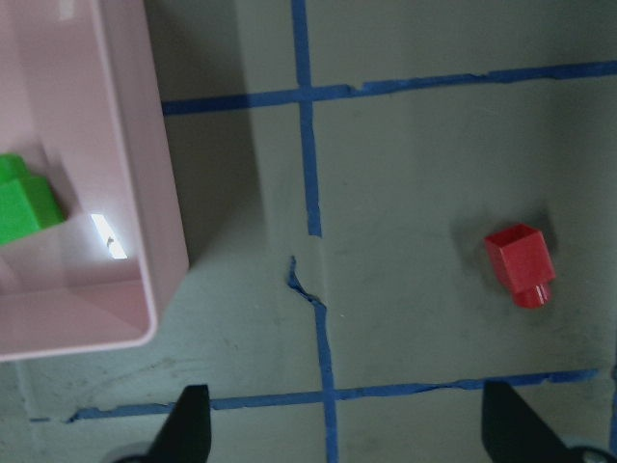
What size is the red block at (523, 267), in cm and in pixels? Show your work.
Actual size ≈ 6.1 cm
Endpoints: (509, 227), (538, 307)
Size in the image = √((538 - 509)² + (307 - 227)²) = 85 px
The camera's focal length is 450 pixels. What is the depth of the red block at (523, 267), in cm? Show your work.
Distance from the camera = focal length · actual size / size in the image = 450 · 6.1 / 85 = 32.3 cm
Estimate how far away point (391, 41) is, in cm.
31.4
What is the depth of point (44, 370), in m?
0.363
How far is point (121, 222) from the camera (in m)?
0.339
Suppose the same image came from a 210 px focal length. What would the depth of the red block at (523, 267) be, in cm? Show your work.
Distance from the camera = focal length · actual size / size in the image = 210 · 6.1 / 85 = 15.1 cm
